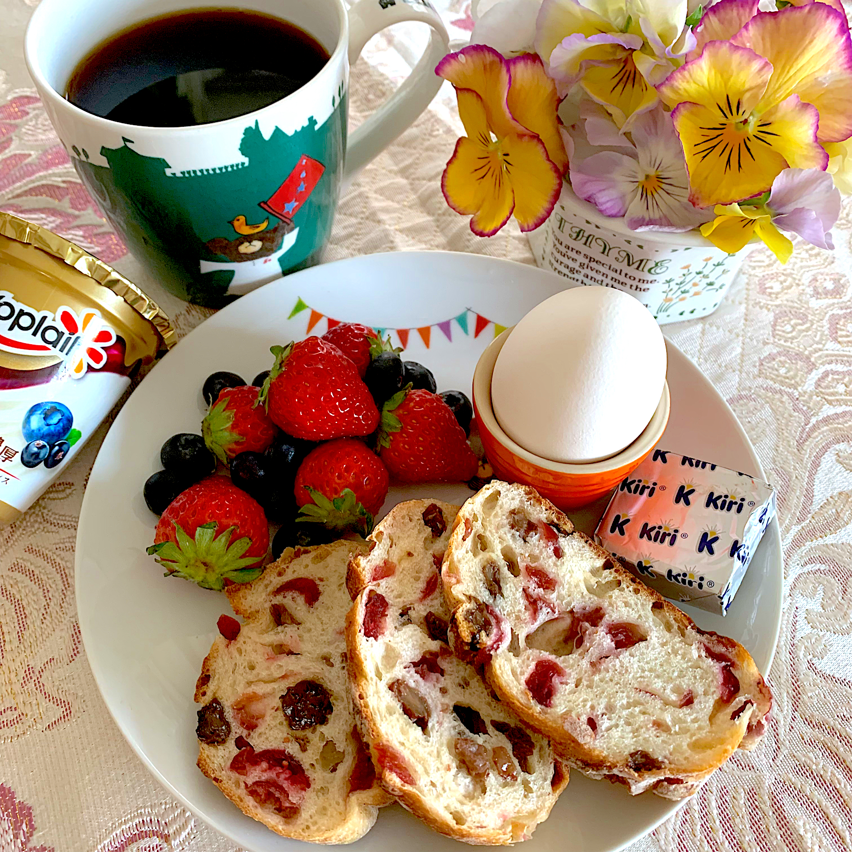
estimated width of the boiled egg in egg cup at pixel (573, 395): 0.050 meters
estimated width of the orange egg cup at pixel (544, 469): 0.044 meters
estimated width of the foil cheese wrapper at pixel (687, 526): 0.037 meters
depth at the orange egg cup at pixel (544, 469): 0.290 meters
